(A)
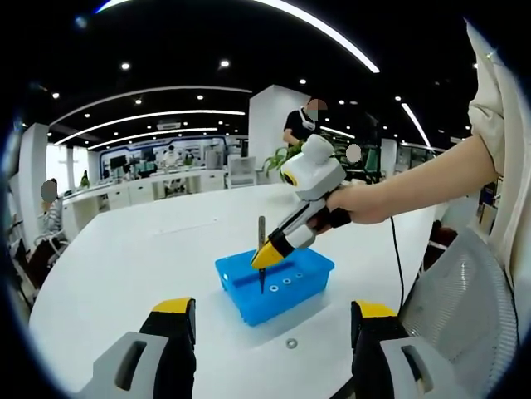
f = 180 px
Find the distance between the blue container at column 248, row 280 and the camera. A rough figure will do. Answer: 306mm.
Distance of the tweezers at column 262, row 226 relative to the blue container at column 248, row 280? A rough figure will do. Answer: 122mm.
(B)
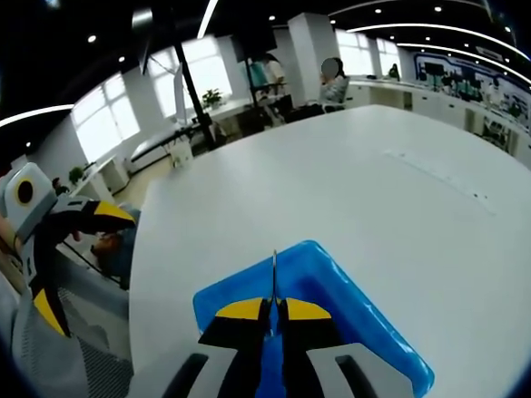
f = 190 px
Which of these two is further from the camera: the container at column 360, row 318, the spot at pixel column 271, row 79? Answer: The spot at pixel column 271, row 79.
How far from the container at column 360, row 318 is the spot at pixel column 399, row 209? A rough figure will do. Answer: 192mm.
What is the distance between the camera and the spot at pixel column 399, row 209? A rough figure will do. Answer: 234mm.
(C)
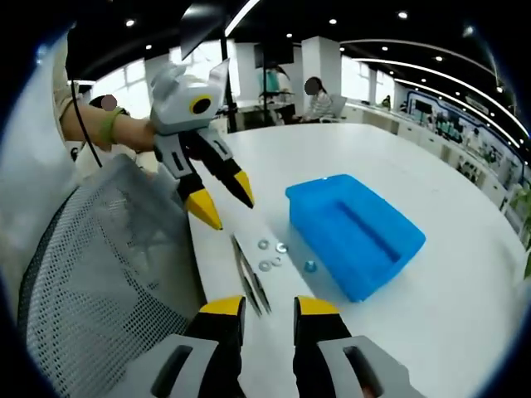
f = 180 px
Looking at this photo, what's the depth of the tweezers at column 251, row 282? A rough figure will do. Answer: 186mm.
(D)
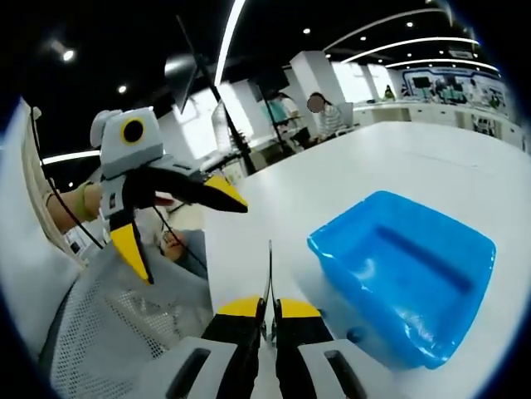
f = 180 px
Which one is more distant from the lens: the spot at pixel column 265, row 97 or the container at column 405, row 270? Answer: The spot at pixel column 265, row 97.
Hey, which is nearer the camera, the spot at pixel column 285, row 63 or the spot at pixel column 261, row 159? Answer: The spot at pixel column 261, row 159.
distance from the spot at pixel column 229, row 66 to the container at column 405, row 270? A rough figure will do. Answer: 4220mm.
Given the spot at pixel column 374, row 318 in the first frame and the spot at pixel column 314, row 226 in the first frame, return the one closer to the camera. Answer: The spot at pixel column 374, row 318 in the first frame.
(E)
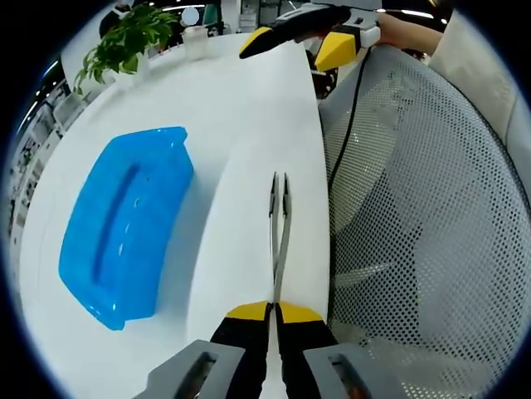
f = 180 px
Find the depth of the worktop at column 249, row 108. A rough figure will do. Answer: 223mm.
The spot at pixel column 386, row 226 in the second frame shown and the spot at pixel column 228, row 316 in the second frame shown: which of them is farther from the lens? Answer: The spot at pixel column 386, row 226 in the second frame shown.
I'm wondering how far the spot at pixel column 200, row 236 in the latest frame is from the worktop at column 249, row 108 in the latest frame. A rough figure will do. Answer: 198mm.
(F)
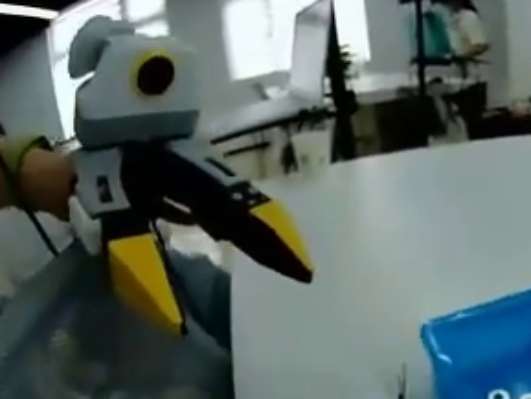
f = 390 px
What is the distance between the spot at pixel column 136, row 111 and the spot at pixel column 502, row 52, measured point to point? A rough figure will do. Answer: 4424mm.
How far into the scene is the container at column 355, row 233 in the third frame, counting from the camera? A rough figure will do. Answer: 230mm.
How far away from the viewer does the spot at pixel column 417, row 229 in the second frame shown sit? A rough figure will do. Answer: 195mm.
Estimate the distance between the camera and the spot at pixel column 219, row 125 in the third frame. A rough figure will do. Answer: 574mm.
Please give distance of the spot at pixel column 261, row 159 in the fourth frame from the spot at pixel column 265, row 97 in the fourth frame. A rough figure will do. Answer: 1168mm.
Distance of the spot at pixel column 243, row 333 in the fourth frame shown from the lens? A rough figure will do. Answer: 62mm.
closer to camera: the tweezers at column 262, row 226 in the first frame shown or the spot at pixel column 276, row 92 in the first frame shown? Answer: The tweezers at column 262, row 226 in the first frame shown.
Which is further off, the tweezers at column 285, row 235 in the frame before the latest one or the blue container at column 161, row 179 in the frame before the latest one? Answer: The tweezers.
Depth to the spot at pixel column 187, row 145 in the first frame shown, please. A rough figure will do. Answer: 4394mm.
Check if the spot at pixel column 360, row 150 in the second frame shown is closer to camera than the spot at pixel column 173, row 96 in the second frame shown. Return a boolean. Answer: True
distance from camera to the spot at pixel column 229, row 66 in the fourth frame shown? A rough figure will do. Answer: 2721mm.
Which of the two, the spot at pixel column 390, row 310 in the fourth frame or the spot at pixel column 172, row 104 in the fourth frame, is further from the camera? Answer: The spot at pixel column 172, row 104 in the fourth frame.
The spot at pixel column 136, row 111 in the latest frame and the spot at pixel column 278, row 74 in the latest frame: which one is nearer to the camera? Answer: The spot at pixel column 136, row 111 in the latest frame.
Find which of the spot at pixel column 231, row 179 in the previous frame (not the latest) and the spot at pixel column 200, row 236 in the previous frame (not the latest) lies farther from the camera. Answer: The spot at pixel column 231, row 179 in the previous frame (not the latest).
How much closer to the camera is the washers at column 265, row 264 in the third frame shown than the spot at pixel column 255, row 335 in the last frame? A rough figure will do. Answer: 130mm.
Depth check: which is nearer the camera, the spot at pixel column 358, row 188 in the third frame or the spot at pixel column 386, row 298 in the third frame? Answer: The spot at pixel column 386, row 298 in the third frame.
